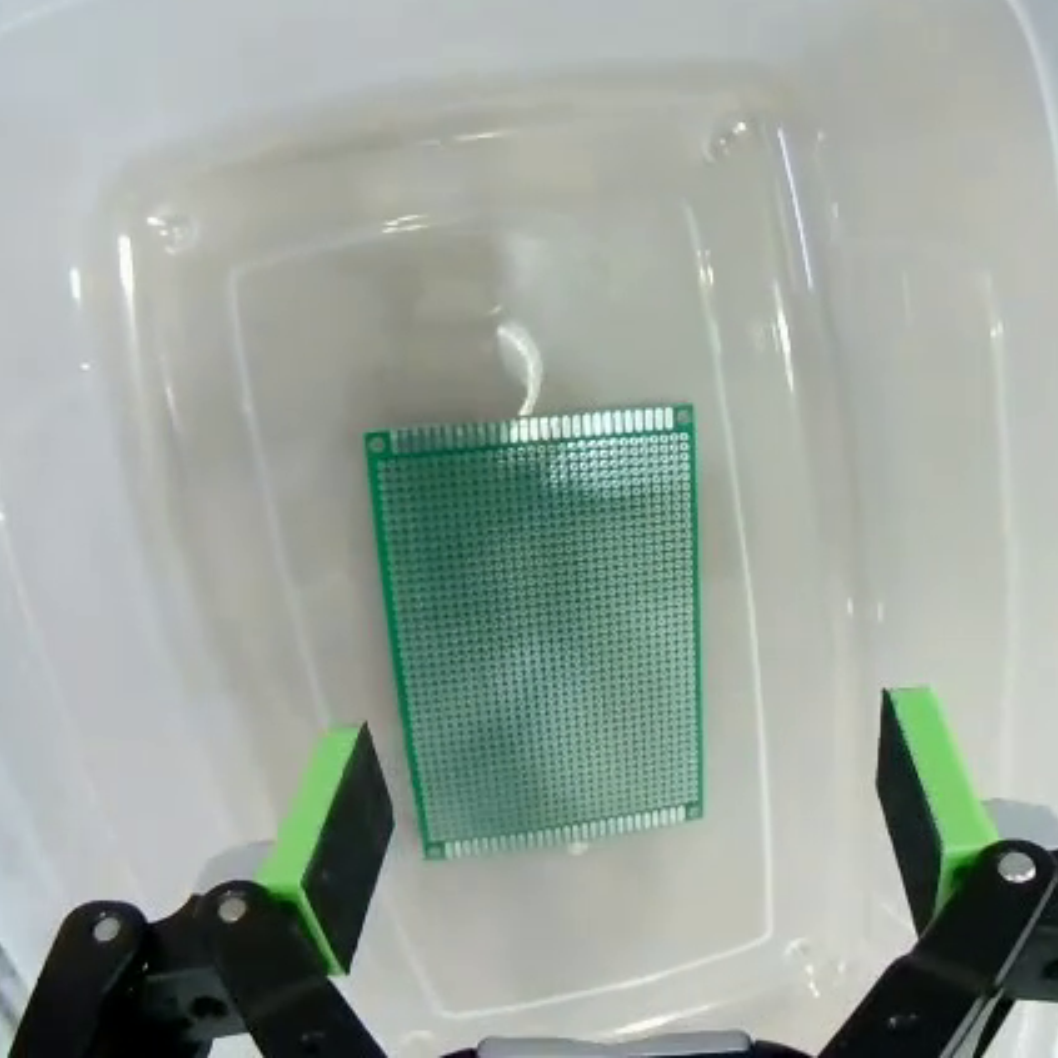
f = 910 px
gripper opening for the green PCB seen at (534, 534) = 3 inches
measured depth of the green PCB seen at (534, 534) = 9 inches
